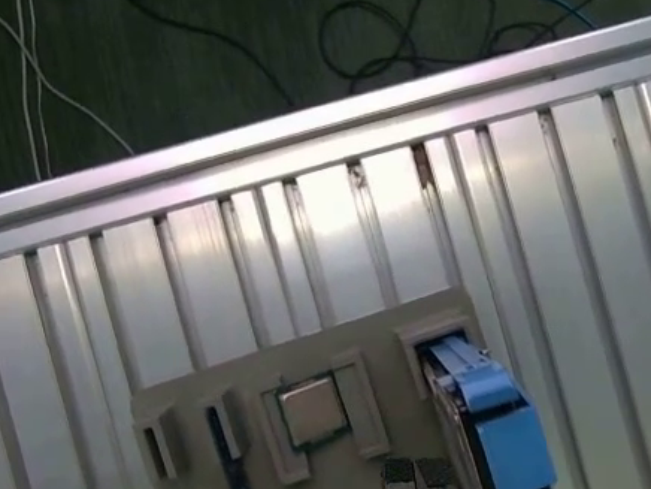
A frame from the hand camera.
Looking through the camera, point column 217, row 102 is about 1220 mm away.
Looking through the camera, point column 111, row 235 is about 364 mm away.
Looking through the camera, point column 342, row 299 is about 353 mm away.
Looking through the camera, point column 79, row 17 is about 1248 mm away.
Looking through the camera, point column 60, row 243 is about 368 mm away.
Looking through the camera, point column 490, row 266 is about 350 mm away.
